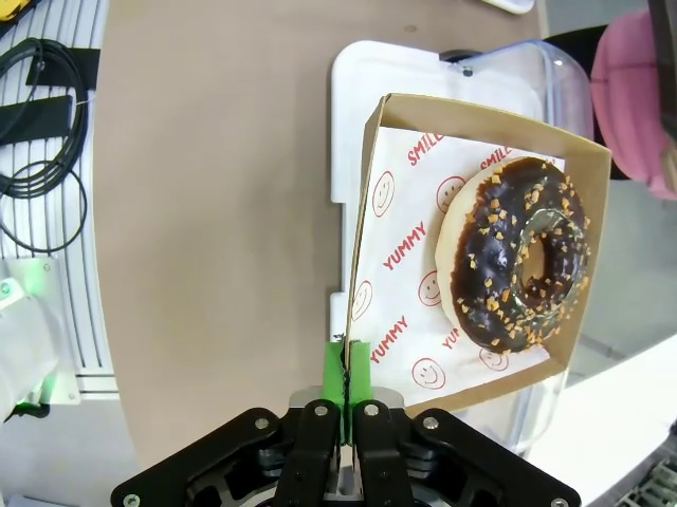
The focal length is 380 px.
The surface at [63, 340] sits 46.3 centimetres from the camera.
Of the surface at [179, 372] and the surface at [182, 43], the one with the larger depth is the surface at [179, 372].
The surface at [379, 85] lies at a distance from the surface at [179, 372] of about 39.4 centimetres.
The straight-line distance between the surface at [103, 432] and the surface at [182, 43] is 146.6 centimetres.
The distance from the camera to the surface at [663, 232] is 227.5 centimetres.
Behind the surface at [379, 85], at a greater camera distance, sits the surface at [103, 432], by 80.7 centimetres.
